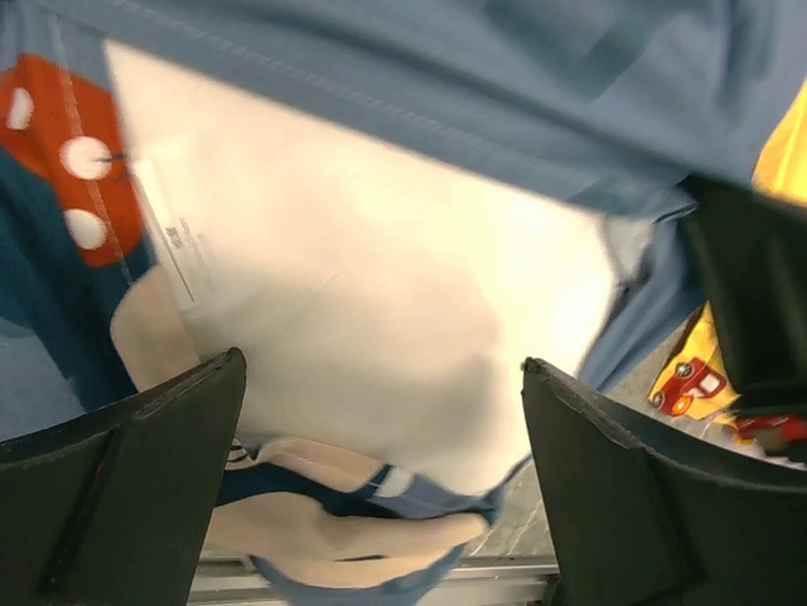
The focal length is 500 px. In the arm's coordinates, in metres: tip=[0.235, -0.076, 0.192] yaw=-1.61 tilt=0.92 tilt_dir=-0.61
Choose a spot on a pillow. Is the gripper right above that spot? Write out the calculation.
Pillow: at (380, 278)
Where the gripper would land: (369, 359)
Error right in the image ≈ 0.002 m
Error up in the image ≈ 0.025 m
Image right, in the arm's axes = (cos(yaw), sin(yaw)) = (cos(-1.61), sin(-1.61)) = (-0.039, -0.999)
Image up, in the arm's axes = (-sin(yaw), cos(yaw)) = (0.999, -0.039)
Move = error right × image right + error up × image up = 0.002 × (-0.039, -0.999) + 0.025 × (0.999, -0.039) = (0.025, -0.003) m
Target = tip + move = (0.235, -0.076) + (0.025, -0.003) = (0.260, -0.079) m
Length of the move = √(0.025² + (-0.003)²) = 0.025 m
Lined up (within 0.02 m)? 0.025 ≥ 0.02, so no
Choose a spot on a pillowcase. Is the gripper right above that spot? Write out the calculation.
Pillowcase: at (505, 76)
Where the gripper would land: (369, 359)
Error right in the image ≈ 0.028 m
Error up in the image ≈ 0.082 m
Image right, in the arm's axes = (cos(yaw), sin(yaw)) = (cos(-1.61), sin(-1.61)) = (-0.039, -0.999)
Image up, in the arm's axes = (-sin(yaw), cos(yaw)) = (0.999, -0.039)
Move = error right × image right + error up × image up = 0.028 × (-0.039, -0.999) + 0.082 × (0.999, -0.039) = (0.081, -0.031) m
Target = tip + move = (0.235, -0.076) + (0.081, -0.031) = (0.316, -0.107) m
Length of the move = √(0.081² + (-0.031)²) = 0.087 m
Lined up (within 0.02 m)? 0.087 ≥ 0.02, so no
